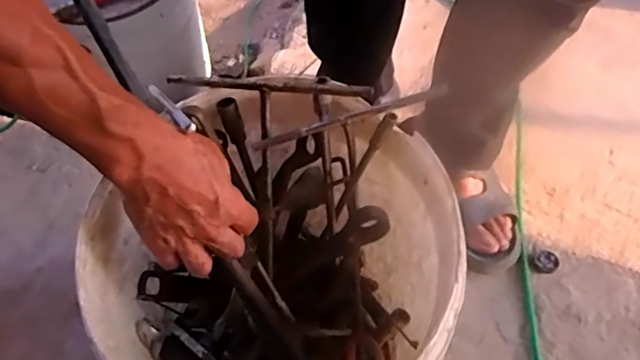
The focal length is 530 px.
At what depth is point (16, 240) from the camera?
2.633 ft

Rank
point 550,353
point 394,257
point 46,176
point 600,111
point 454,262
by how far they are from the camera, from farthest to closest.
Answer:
1. point 600,111
2. point 46,176
3. point 550,353
4. point 394,257
5. point 454,262

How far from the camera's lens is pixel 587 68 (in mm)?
1052

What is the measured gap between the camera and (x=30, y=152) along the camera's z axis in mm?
900

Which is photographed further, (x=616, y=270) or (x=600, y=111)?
(x=600, y=111)

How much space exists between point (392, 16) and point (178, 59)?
0.398m

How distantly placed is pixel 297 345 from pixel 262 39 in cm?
84.4

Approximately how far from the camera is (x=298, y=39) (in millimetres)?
1135

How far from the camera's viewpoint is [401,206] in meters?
0.548

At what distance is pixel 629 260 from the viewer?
823 mm

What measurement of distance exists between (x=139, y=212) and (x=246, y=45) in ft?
2.957

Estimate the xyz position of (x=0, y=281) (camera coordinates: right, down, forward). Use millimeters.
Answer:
(-494, 158, 767)

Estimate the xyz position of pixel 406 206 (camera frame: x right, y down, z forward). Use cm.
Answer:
(8.2, 2.5, 53.7)

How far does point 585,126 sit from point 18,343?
97.4 cm

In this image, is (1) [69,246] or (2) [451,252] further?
(1) [69,246]

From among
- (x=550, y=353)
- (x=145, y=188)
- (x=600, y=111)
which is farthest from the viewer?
(x=600, y=111)

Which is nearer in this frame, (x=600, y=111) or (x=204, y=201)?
(x=204, y=201)

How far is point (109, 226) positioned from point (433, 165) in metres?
0.289

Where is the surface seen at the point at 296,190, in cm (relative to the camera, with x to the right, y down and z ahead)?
(-2.7, 1.1, 56.8)

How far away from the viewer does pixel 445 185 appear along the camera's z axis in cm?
44.9

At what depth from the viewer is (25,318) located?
739mm

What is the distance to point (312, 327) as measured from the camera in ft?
1.961

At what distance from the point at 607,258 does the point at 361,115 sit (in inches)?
20.60
